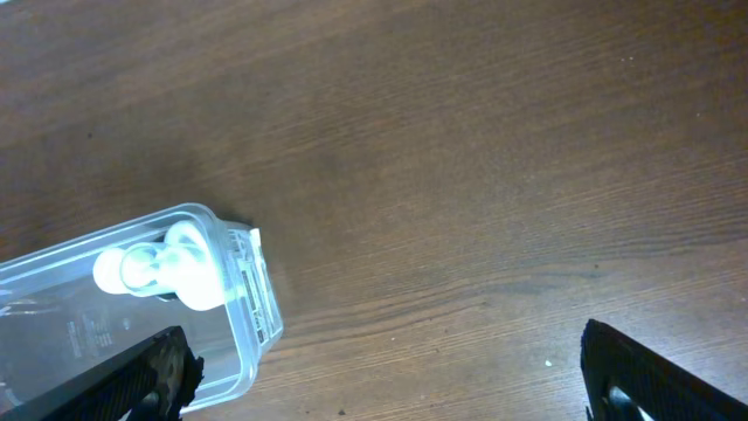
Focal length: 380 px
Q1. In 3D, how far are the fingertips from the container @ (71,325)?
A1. 405 mm

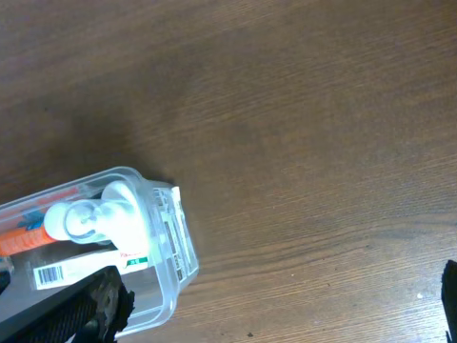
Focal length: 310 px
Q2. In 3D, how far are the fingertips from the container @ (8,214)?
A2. 300 mm

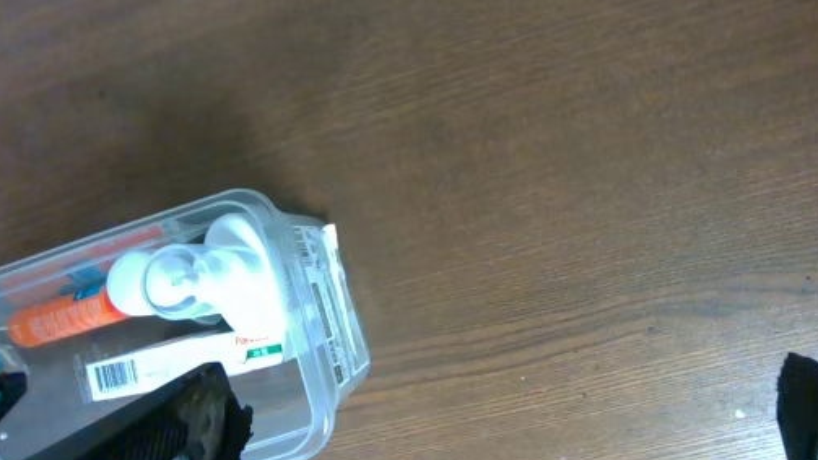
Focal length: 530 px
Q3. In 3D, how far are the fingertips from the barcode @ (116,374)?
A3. 307 mm

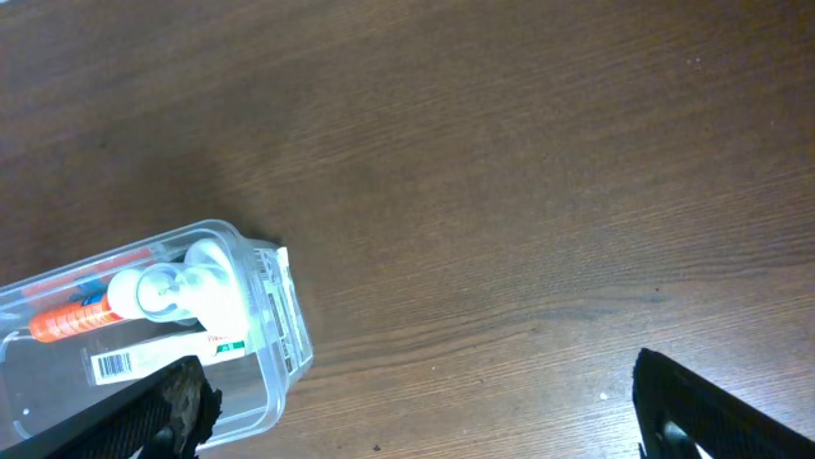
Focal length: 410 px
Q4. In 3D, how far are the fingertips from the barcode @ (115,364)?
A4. 307 mm

